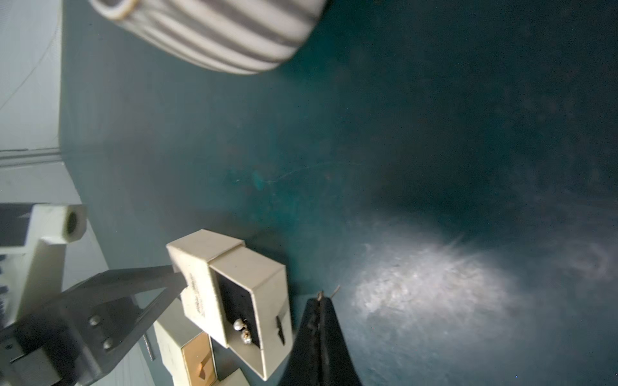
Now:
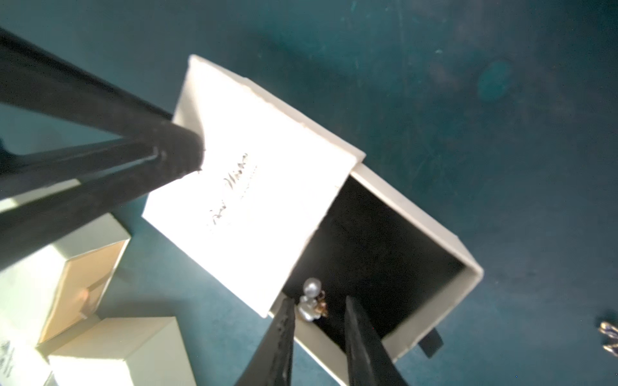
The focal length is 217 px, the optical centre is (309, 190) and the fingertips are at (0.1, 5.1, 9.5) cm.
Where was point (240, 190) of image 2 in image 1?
[196, 289]
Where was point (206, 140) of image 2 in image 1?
[183, 273]
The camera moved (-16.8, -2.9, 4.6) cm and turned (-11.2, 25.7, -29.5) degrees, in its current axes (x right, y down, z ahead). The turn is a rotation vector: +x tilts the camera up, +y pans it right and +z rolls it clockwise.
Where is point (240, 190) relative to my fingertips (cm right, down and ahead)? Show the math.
Same point in image 1: (196, 289)
Lens distortion: small
Corrected for the turn = (196, 289) rotated by (11.2, -25.7, 29.5) degrees = (-12, 150)
Shift in x = -12 - 240 = -252 px
Pixels from centre = -12 - 309 = -321 px
Depth = (focal length * move right - pixels from centre * move ahead) / shift = (217 * (-16.8) - (-321) * 4.6) / (-252) = (-3645.6 - (-1476.6)) / (-252) = -2169 / (-252) = 8.6 cm
Right of the camera = (x - centre x) * depth / focal length = (240 - 309) * 8.6 / 217 = -2.7 cm
Down from the camera = (y - centre y) * depth / focal length = (190 - 190) * 8.6 / 217 = 0.0 cm
From the fingertips = (right, down, depth) - fingertips = (-2.7, 0.0, 8.6) - (0.1, 5.1, 9.5) = (-2.8, -5.1, -0.9) cm
If I closed now, would that point be between the fingertips? no
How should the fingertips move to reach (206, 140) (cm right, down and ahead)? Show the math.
Same point in image 1: (183, 273)
Lens distortion: small
Corrected for the turn = (183, 273) rotated by (11.2, -25.7, 29.5) degrees = (-32, 118)
Shift in x = -32 - 206 = -238 px
Pixels from centre = -32 - 309 = -341 px
Depth = (focal length * move right - pixels from centre * move ahead) / shift = (217 * (-16.8) - (-341) * 4.6) / (-238) = (-3645.6 - (-1568.6)) / (-238) = -2077 / (-238) = 8.7 cm
Right of the camera = (x - centre x) * depth / focal length = (206 - 309) * 8.7 / 217 = -4.1 cm
Down from the camera = (y - centre y) * depth / focal length = (140 - 190) * 8.7 / 217 = -2.0 cm
From the fingertips = (right, down, depth) - fingertips = (-4.1, -2.0, 8.7) - (0.1, 5.1, 9.5) = (-4.2, -7.1, -0.8) cm
If I closed now, would that point be between the fingertips? no
